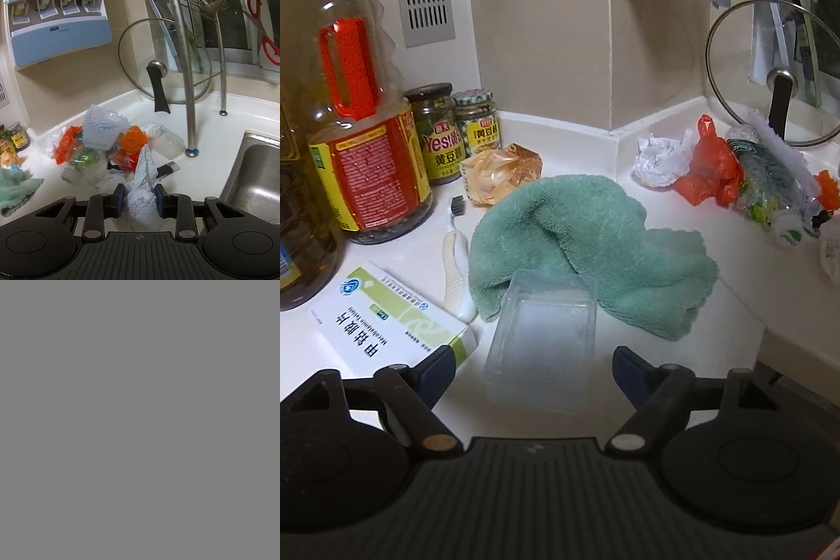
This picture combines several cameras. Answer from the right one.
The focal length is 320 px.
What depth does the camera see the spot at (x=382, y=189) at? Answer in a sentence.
The depth is 0.256 m.
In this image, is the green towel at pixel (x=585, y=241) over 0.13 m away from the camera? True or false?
True.
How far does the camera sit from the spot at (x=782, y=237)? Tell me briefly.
Somewhere near 0.267 m.
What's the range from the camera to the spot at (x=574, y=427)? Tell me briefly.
0.168 m, roughly.
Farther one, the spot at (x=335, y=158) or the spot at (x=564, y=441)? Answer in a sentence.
The spot at (x=335, y=158) is further away.
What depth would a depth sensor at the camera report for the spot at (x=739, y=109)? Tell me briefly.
Around 0.574 m.
